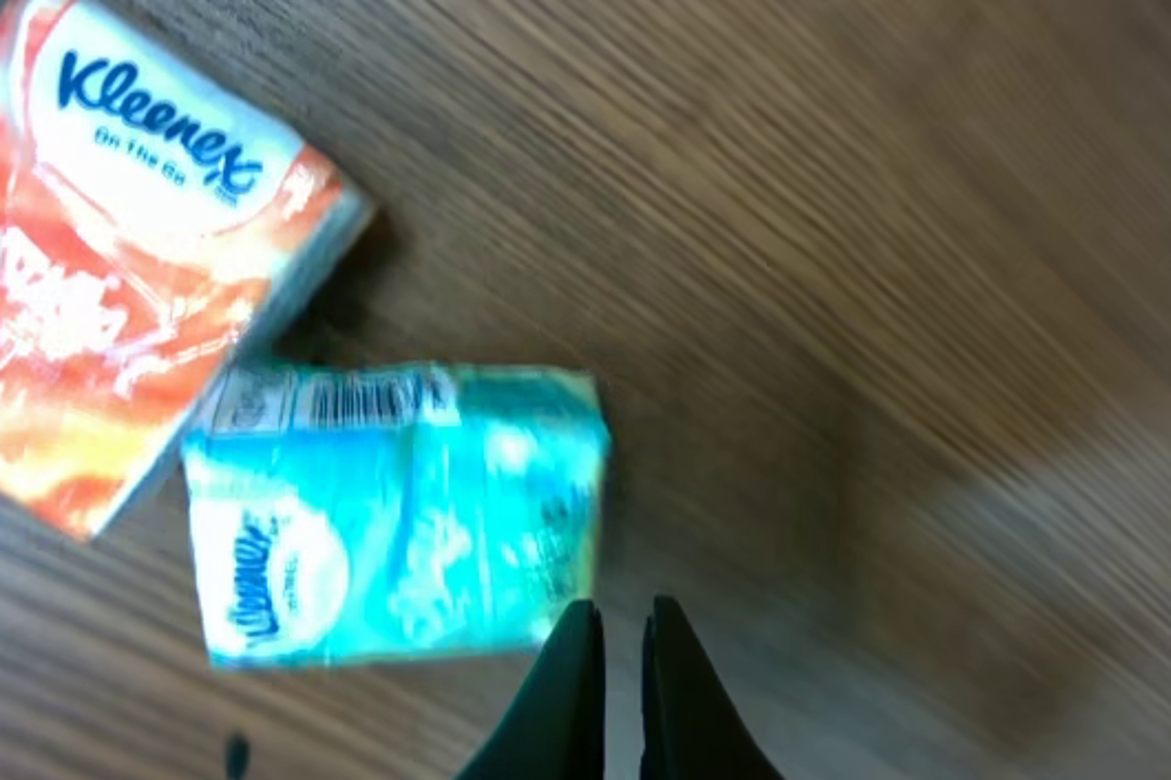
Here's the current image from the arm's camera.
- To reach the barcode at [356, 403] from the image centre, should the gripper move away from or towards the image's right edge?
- away from
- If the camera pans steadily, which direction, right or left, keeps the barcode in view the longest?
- left
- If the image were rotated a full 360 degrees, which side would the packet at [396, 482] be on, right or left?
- left
